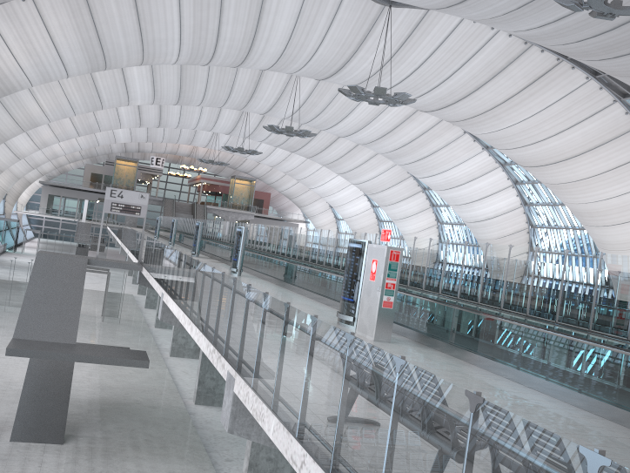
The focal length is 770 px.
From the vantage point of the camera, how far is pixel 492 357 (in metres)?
12.8

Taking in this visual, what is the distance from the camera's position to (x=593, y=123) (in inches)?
1809

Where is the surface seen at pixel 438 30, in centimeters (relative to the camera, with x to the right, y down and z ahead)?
(660, -1105, 4135)

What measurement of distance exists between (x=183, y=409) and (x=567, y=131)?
1204 inches

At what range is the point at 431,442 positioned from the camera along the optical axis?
13.7ft

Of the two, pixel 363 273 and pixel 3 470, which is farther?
pixel 3 470

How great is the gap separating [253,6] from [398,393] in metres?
37.2

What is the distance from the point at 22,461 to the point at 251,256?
14630 mm

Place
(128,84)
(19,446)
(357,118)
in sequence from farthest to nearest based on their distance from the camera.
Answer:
(357,118) > (128,84) > (19,446)

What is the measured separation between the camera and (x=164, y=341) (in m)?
43.8

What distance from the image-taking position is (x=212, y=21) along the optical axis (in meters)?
40.3

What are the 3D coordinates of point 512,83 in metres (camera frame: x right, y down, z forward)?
(11.44, -8.85, 44.52)

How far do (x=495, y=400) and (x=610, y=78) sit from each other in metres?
36.9

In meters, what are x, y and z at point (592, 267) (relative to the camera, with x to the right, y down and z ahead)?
(4.70, 0.53, 13.04)

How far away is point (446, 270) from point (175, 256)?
250 inches

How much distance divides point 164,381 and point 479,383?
2313 cm

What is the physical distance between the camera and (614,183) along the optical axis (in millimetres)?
49166

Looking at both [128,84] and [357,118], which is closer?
[128,84]

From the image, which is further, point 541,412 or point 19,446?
point 19,446

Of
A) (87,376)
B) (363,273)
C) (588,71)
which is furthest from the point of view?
(588,71)

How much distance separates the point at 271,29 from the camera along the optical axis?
41355mm

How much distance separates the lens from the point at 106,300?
47.3 metres

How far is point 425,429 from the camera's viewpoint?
4.27 metres
